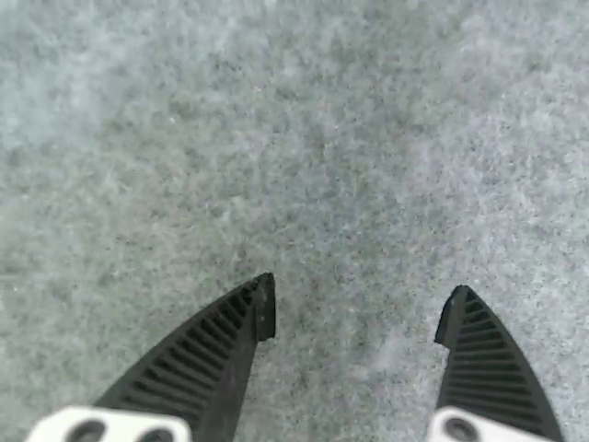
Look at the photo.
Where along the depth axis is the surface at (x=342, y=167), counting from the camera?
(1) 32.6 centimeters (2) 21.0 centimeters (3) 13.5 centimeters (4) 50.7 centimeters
3
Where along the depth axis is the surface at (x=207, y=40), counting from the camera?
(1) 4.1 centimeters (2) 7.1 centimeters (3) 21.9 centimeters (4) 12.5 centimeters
4
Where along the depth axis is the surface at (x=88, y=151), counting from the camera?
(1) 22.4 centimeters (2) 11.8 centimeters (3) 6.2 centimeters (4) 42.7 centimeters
2
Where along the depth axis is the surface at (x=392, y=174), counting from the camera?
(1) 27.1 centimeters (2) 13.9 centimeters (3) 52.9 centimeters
2
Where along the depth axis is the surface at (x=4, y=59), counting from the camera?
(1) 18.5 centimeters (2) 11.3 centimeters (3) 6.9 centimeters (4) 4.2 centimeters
2
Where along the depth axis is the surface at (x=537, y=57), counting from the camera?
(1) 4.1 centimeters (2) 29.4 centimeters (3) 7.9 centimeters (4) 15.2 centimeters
4
